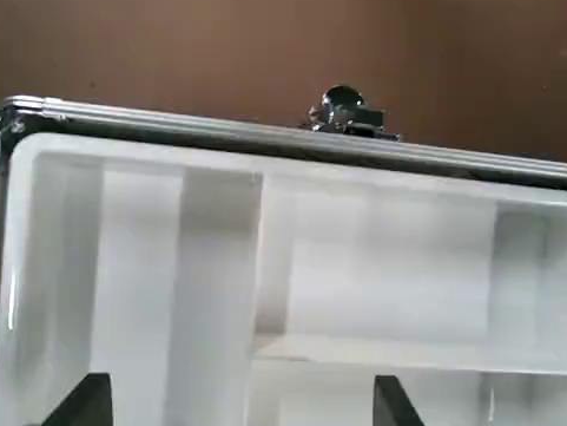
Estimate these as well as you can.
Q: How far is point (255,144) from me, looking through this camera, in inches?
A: roughly 6.3 in
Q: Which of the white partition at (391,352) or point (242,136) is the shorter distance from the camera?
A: point (242,136)
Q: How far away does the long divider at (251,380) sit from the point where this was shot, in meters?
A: roughly 0.189 m
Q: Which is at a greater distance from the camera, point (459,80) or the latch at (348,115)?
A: point (459,80)
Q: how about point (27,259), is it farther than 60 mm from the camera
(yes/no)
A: yes
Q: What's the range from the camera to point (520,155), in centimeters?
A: roughly 30.4 cm
